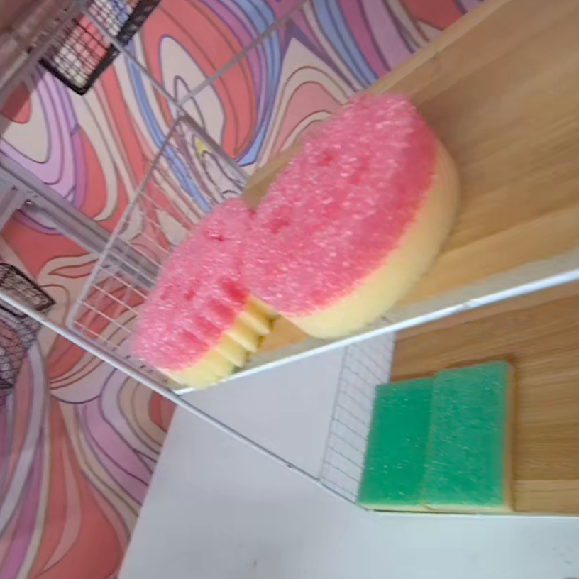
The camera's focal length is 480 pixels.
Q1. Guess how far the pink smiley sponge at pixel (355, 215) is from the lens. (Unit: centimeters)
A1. about 18.0cm

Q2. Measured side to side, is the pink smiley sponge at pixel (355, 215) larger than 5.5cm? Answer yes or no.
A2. yes

